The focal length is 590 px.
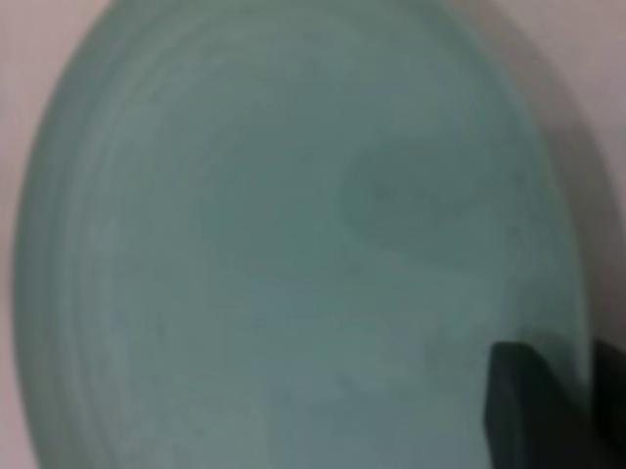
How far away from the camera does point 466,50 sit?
0.14 m

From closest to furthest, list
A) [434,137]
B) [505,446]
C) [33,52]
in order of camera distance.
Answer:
[505,446]
[434,137]
[33,52]

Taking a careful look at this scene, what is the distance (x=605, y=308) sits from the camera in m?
0.12

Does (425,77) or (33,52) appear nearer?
(425,77)

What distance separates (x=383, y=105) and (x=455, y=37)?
22 mm

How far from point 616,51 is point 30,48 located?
225 millimetres

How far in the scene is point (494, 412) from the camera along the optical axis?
12.6 centimetres

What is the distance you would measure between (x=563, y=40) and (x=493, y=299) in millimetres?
56

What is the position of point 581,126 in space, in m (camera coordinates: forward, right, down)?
(0.122, 0.056, -0.023)

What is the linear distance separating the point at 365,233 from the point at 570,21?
0.210 feet

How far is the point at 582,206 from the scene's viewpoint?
0.402 ft

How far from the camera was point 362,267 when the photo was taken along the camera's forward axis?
0.15 meters

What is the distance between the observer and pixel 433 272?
0.14 metres

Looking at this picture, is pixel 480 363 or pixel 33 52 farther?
pixel 33 52

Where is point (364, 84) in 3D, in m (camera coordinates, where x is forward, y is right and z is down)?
(0.150, 0.014, -0.039)

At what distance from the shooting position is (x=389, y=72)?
0.15 m

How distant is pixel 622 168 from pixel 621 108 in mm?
12

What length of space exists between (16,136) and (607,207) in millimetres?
235

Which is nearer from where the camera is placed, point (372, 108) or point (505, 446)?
point (505, 446)

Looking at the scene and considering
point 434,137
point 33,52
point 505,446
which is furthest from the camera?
point 33,52

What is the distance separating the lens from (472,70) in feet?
0.45

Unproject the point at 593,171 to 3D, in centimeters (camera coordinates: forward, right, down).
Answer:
(12.1, 5.8, -1.4)

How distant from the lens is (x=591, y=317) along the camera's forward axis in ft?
0.40
